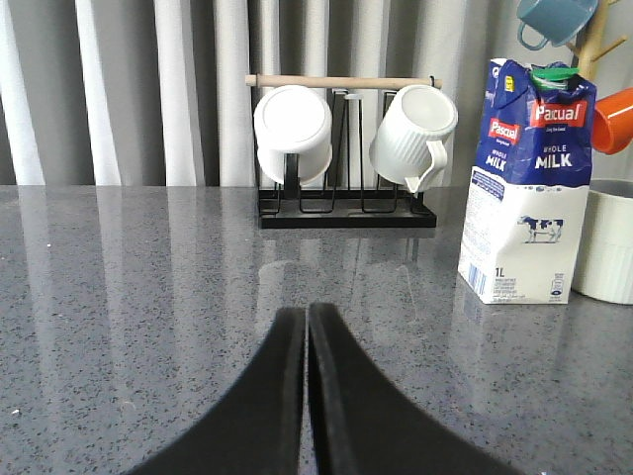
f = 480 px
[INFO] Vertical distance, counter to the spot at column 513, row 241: 6.0 centimeters
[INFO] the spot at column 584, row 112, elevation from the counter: 16.4 centimeters
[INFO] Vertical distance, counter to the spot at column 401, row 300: 0.0 centimeters
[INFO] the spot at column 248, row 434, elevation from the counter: 15.4 centimeters
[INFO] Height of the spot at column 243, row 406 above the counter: 15.3 centimeters
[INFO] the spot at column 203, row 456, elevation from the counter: 15.4 centimeters
